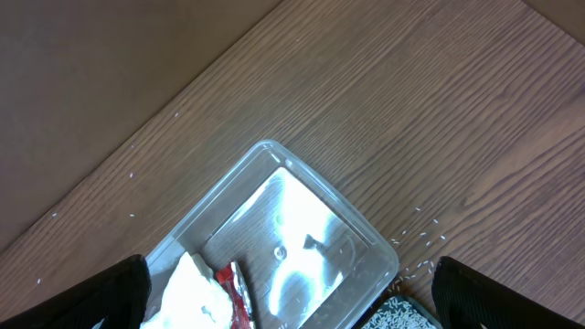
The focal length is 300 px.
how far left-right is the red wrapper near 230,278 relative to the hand left by 3 inches
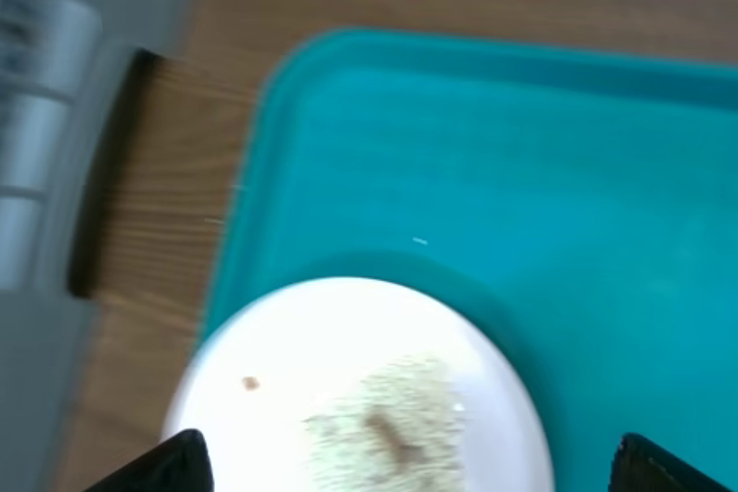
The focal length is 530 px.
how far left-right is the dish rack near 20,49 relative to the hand left by 7 inches
